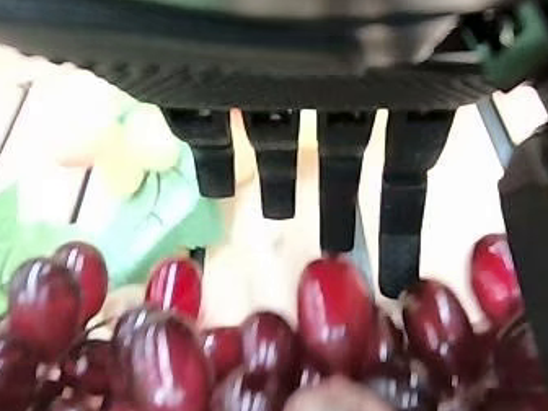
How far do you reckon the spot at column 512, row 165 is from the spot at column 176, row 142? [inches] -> 7 inches
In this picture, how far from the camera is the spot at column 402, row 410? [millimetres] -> 104 millimetres
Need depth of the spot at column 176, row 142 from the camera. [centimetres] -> 22 centimetres
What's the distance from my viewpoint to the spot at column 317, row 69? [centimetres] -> 7 centimetres
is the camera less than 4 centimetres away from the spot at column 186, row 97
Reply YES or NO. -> NO
